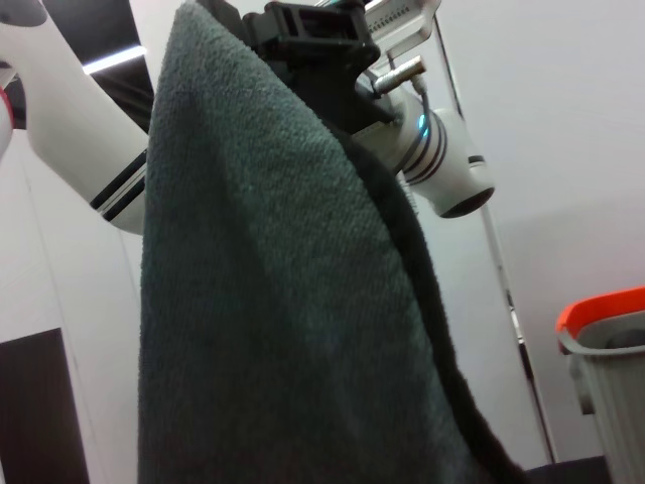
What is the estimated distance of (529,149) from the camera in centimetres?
71.1

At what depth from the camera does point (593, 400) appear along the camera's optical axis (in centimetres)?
45.3

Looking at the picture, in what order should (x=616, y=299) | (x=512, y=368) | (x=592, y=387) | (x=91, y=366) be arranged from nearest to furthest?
(x=592, y=387), (x=616, y=299), (x=512, y=368), (x=91, y=366)

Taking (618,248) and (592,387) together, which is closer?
(592,387)

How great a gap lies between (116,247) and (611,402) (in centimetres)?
89.3

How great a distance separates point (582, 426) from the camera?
701mm

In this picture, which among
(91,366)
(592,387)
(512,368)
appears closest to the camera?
(592,387)

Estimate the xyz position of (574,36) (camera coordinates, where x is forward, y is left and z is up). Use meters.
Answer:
(0.692, -0.276, 0.233)

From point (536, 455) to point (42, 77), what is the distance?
2.085 feet

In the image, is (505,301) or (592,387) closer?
(592,387)

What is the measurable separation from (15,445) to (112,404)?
0.472 m

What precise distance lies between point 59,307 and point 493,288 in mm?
680

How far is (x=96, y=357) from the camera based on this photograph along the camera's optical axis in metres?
1.048

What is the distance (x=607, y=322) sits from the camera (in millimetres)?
614

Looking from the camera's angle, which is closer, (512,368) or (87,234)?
(512,368)

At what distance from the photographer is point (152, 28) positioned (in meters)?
0.850

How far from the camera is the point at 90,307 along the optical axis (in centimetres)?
104.1

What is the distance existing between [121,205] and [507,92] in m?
0.466

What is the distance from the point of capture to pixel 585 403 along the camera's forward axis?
477mm

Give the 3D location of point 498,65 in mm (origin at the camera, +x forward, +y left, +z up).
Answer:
(715, -197, 208)

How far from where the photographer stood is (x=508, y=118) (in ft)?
2.348

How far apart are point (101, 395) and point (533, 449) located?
710 mm

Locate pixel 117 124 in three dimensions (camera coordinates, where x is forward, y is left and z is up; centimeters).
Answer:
(47.5, 16.4, 9.2)
